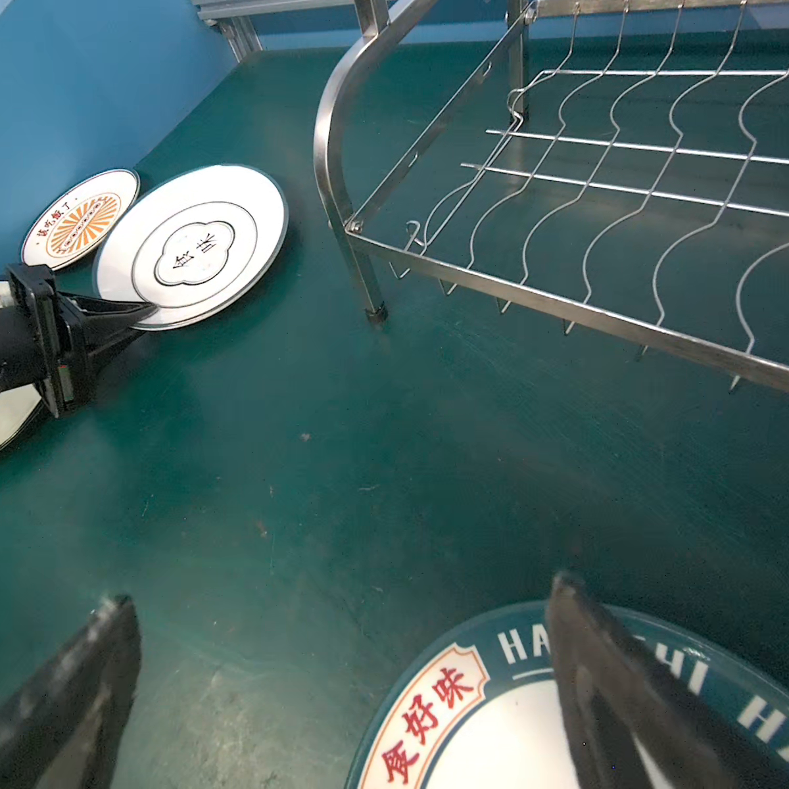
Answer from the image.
The Euclidean distance from the gripper fingertips to the lettered plate seen at 470,752 is 15.0 centimetres.
The left/right displacement of the gold-ringed plate seen at 191,250 relative to the tool tip is 14.6 centimetres to the left.
The camera sees the gold-ringed plate seen at 191,250 at a depth of 45.9 centimetres.
